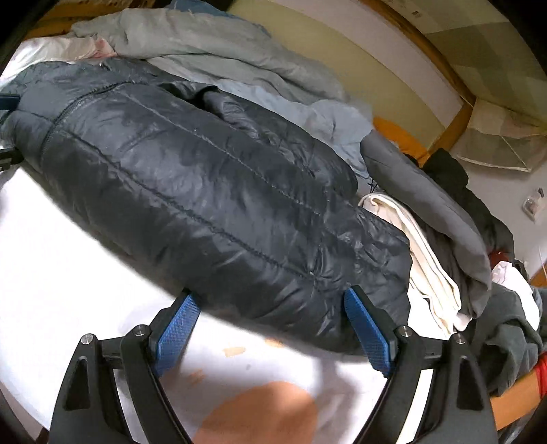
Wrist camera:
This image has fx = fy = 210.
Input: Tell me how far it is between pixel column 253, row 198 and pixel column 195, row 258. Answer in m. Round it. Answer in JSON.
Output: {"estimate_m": 0.04}
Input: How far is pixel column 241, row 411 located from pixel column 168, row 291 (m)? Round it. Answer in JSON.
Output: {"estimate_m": 0.09}
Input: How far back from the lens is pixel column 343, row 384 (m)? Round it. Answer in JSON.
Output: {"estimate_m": 0.13}
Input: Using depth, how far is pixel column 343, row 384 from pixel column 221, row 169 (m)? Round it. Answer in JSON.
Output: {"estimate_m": 0.18}
